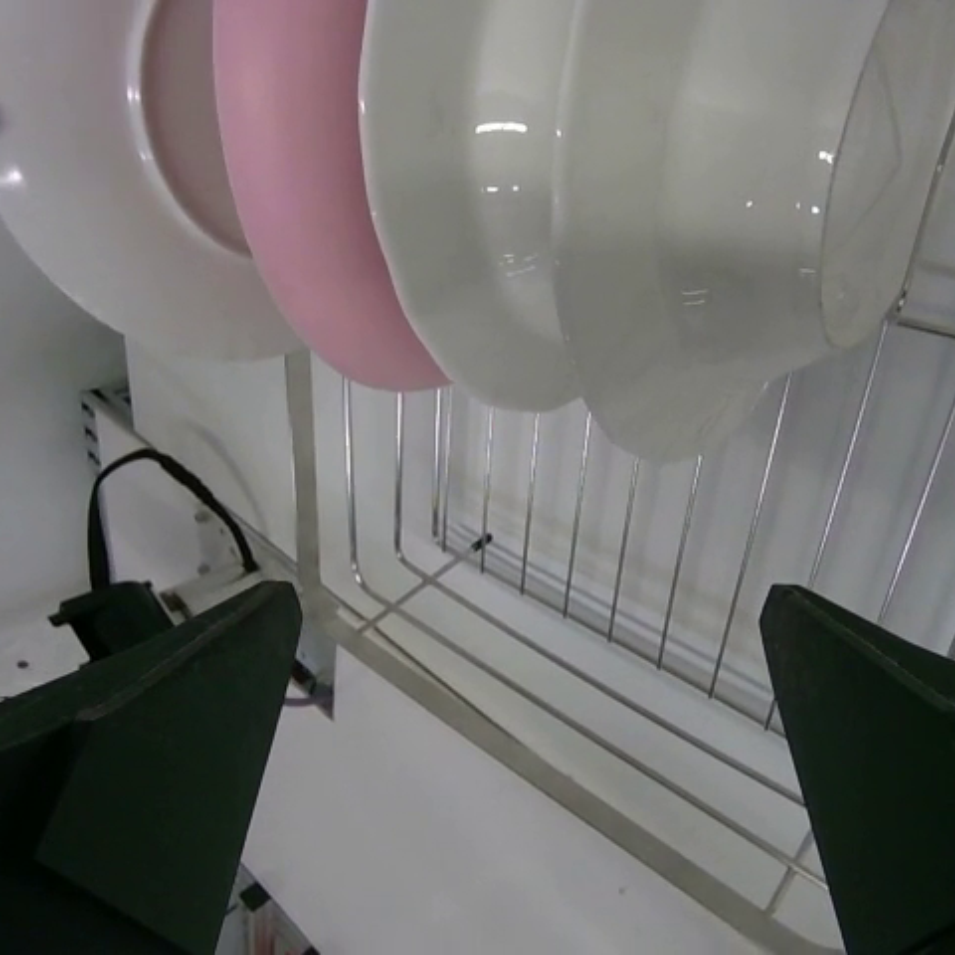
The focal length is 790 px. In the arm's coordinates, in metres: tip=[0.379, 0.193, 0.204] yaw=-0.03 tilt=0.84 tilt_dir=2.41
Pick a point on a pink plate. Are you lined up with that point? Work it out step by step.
Pink plate: at (287, 54)
Where the gripper would land if lowered straight down: (883, 398)
Offset right in the image: about -0.082 m
Offset up in the image: about 0.103 m
Image right, in the arm's axes = (cos(yaw), sin(yaw)) = (cos(-0.03), sin(-0.03)) = (1.000, -0.030)
Image up, in the arm's axes = (-sin(yaw), cos(yaw)) = (0.030, 1.000)
Move = offset right * image right + offset up * image up = -0.082 * (1.000, -0.030) + 0.103 * (0.030, 1.000) = (-0.079, 0.105) m
Target = tip + move = (0.379, 0.193) + (-0.079, 0.105) = (0.300, 0.298) m
Length of the move = sqrt((-0.079)^2 + 0.105^2) = 0.131 m
Lined up (within 0.02 m)? 0.131 >= 0.02, so no
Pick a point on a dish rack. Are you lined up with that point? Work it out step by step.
Dish rack: at (508, 566)
Where the gripper would land if lowered straight down: (883, 398)
Offset right in the image: about -0.200 m
Offset up in the image: about -0.135 m
Image right, in the arm's axes = (cos(yaw), sin(yaw)) = (cos(-0.03), sin(-0.03)) = (1.000, -0.030)
Image up, in the arm's axes = (-sin(yaw), cos(yaw)) = (0.030, 1.000)
Move = offset right * image right + offset up * image up = -0.200 * (1.000, -0.030) + (-0.135) * (0.030, 1.000) = (-0.204, -0.129) m
Target = tip + move = (0.379, 0.193) + (-0.204, -0.129) = (0.175, 0.064) m
Length of the move = sqrt((-0.204)^2 + (-0.129)^2) = 0.241 m
Lined up (within 0.02 m)? 0.241 >= 0.02, so no
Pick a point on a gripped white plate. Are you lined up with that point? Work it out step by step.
Gripped white plate: at (96, 158)
Where the gripper would land if lowered straight down: (883, 398)
Offset right in the image: about -0.166 m
Offset up in the image: about 0.084 m
Image right, in the arm's axes = (cos(yaw), sin(yaw)) = (cos(-0.03), sin(-0.03)) = (1.000, -0.030)
Image up, in the arm's axes = (-sin(yaw), cos(yaw)) = (0.030, 1.000)
Move = offset right * image right + offset up * image up = -0.166 * (1.000, -0.030) + 0.084 * (0.030, 1.000) = (-0.163, 0.089) m
Target = tip + move = (0.379, 0.193) + (-0.163, 0.089) = (0.216, 0.282) m
Length of the move = sqrt((-0.163)^2 + 0.089^2) = 0.186 m
Lined up (within 0.02 m)? 0.186 >= 0.02, so no
